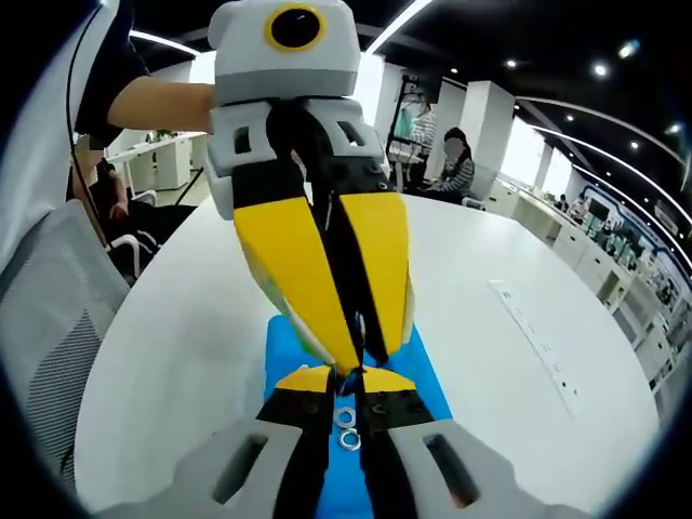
Determine the distance from the surface at <199, 424> to the surface at <429, 196>. Report lengths in cm. -> 222.6 cm
Depth order question: does the surface at <471, 123> come after the washers located at <347, 428> going away from the camera? -> yes
dist the surface at <471, 123> to the washers located at <347, 428>? Report lengths in cm. -> 459.2 cm
